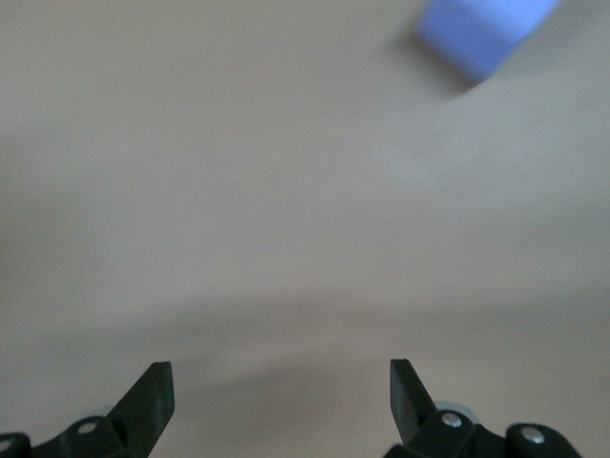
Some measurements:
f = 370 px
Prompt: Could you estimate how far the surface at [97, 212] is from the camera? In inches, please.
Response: around 11 in

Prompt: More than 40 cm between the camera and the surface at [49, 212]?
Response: no

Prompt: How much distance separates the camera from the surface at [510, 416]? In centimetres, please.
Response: around 25 cm

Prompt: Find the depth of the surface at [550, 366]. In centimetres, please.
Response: around 25 cm

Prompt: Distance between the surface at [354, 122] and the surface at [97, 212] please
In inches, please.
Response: around 8 in

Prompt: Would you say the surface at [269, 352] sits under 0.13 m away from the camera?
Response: no

